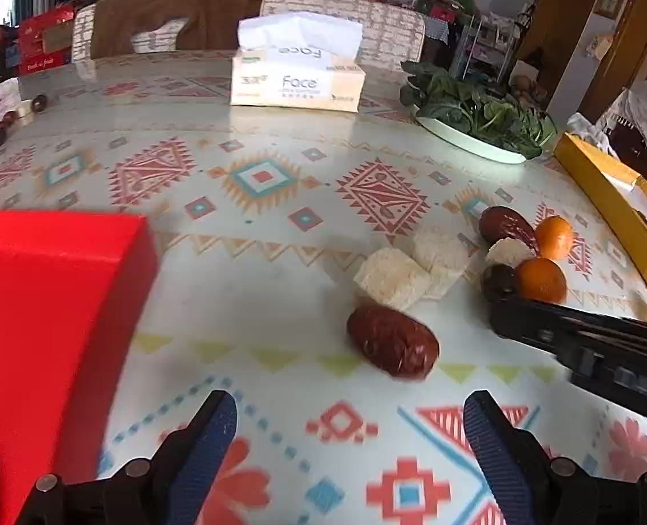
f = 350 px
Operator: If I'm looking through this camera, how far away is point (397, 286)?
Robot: 6.3in
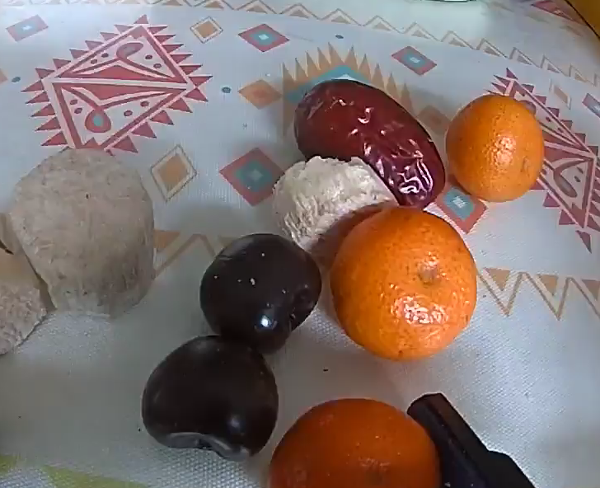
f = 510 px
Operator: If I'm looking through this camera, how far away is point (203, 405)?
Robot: 3.7in
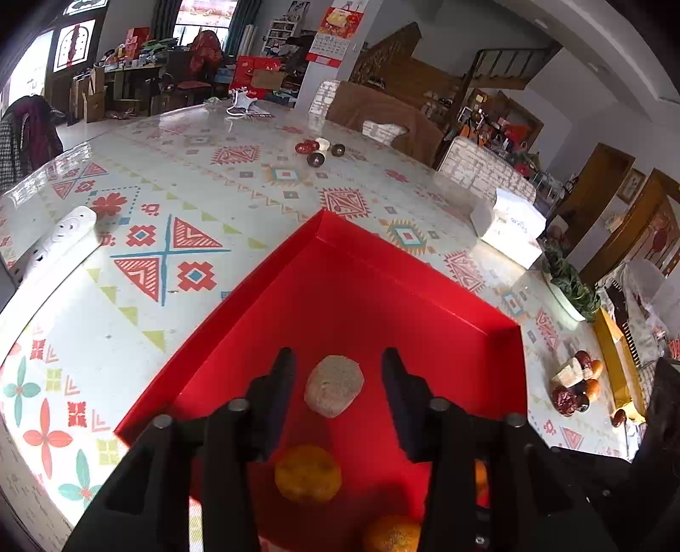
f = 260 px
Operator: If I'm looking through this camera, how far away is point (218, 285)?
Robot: 7.2in
